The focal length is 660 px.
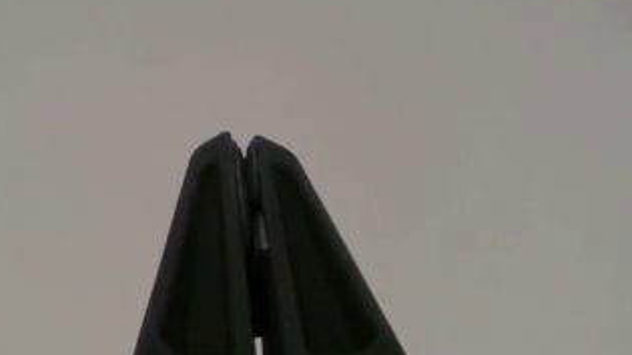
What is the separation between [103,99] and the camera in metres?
0.48

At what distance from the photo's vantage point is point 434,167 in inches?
18.36

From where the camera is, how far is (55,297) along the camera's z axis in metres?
0.34

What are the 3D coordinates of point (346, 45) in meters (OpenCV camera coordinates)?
(0.024, -0.117, 0.588)

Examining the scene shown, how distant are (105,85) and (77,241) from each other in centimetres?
16.6

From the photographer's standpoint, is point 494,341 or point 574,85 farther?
point 574,85

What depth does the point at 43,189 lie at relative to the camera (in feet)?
1.30

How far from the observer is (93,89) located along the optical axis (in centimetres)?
48.4

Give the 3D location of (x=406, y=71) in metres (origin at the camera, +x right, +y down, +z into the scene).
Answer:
(0.072, -0.089, 0.562)

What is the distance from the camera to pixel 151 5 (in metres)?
0.60

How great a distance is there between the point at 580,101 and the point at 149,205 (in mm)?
356

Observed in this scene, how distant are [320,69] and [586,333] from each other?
279 millimetres

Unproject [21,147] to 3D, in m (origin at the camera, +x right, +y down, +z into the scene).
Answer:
(-0.203, -0.021, 0.423)

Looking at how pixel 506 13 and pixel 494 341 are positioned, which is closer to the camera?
pixel 494 341

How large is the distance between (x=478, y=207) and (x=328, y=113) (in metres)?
0.13

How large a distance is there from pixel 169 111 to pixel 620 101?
1.174 feet

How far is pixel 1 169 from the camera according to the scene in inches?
15.96

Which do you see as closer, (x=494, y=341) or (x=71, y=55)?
(x=494, y=341)

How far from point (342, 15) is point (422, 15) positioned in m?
0.08

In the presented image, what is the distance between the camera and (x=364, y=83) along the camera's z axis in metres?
0.54

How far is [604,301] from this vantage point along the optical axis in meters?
0.40
